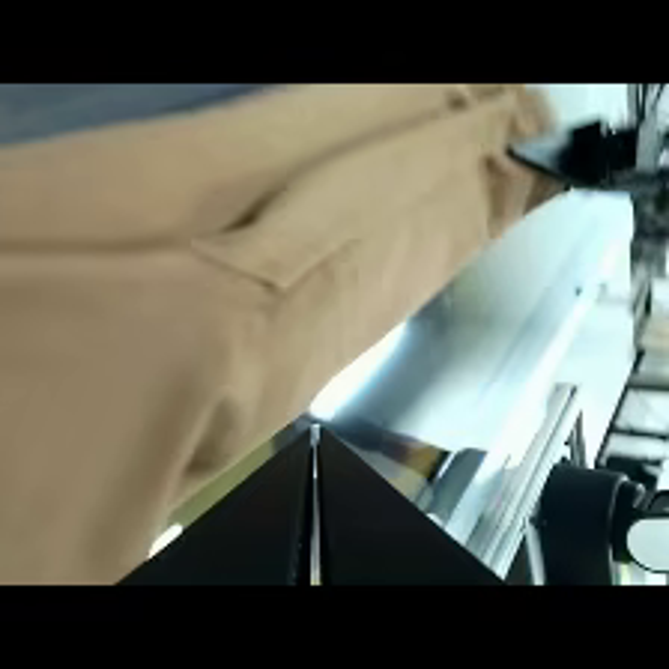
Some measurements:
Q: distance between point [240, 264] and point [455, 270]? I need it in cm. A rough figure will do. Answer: roughly 27 centimeters
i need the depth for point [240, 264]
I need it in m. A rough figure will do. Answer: roughly 0.36 meters
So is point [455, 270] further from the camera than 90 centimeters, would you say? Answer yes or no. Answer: no
